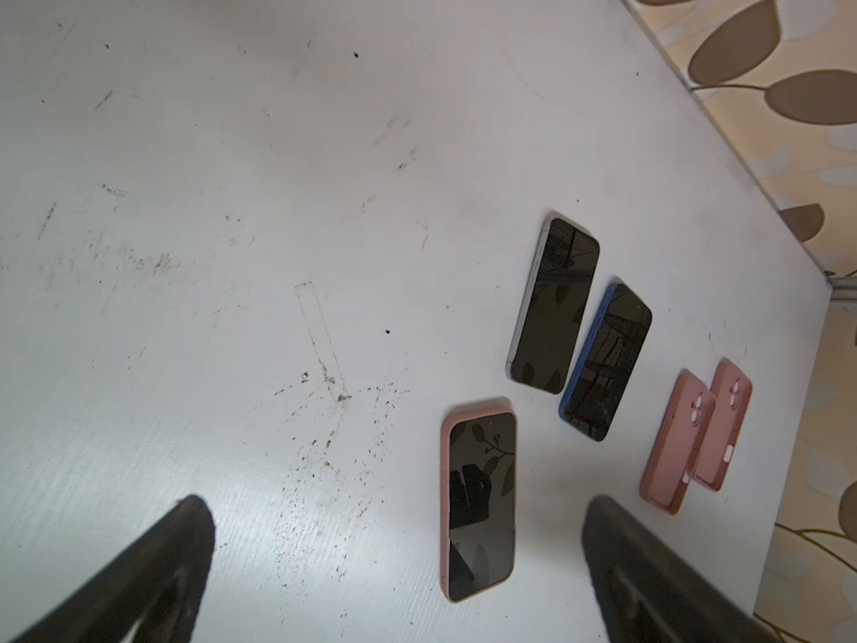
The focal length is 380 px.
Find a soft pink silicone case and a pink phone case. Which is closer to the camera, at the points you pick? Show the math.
Soft pink silicone case: at (489, 407), depth ≈ 33.5 cm
Pink phone case: at (663, 485), depth ≈ 45.7 cm
Depths: 33.5 < 45.7
Closer to the camera: soft pink silicone case
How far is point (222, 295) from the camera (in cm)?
24.0
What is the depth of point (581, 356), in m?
0.382
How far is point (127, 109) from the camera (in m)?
0.214
